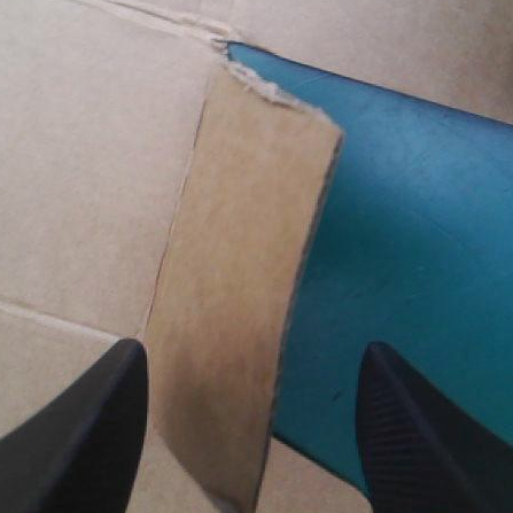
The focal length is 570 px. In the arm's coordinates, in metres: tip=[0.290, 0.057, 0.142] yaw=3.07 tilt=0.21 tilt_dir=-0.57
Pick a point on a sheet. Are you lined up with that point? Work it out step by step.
Sheet: at (17, 155)
Going straight down, the gripper lands at: (251, 381)
Gap right in the image: about -0.087 m
Gap up in the image: about 0.038 m
Image right, in the arm's axes = (cos(yaw), sin(yaw)) = (cos(3.07), sin(3.07)) = (-0.997, 0.072)
Image up, in the arm's axes = (-sin(yaw), cos(yaw)) = (-0.072, -0.997)
Move = gap right * image right + gap up * image up = -0.087 * (-0.997, 0.072) + 0.038 * (-0.072, -0.997) = (0.084, -0.044) m
Target = tip + move = (0.290, 0.057) + (0.084, -0.044) = (0.374, 0.013) m
Distance to move = sqrt(0.084^2 + (-0.044)^2) = 0.095 m
Lined up (within 0.02 m)? 0.095 >= 0.02, so no
